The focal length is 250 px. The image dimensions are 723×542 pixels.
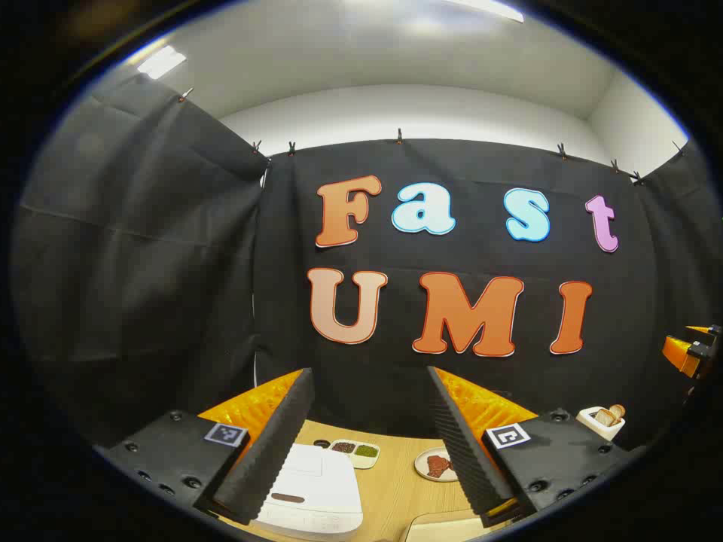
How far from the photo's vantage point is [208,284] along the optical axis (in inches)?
31.80

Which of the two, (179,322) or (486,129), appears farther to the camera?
(486,129)

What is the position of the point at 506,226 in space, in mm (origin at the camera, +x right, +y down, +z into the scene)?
(524, -184, 747)

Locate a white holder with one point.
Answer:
(601, 420)

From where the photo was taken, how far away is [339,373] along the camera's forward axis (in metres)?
0.897

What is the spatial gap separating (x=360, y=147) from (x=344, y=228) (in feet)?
1.599

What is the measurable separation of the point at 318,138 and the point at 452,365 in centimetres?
152.5

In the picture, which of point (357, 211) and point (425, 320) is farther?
point (357, 211)

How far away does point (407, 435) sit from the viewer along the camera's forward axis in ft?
2.435

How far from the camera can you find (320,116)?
1.337 m

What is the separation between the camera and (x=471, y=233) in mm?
789

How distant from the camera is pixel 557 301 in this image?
637 mm

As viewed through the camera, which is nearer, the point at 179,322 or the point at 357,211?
the point at 179,322

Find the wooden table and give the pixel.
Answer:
[392, 482]

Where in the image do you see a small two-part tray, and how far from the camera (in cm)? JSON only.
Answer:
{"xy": [355, 452], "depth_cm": 57.0}

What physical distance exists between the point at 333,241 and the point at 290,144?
2.674ft

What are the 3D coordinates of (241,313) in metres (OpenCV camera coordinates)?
(-0.552, 0.219, 0.992)

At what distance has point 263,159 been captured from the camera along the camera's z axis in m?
1.138

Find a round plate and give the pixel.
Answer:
(435, 464)

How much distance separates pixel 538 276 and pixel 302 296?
3.120ft

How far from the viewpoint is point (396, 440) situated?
0.662 m
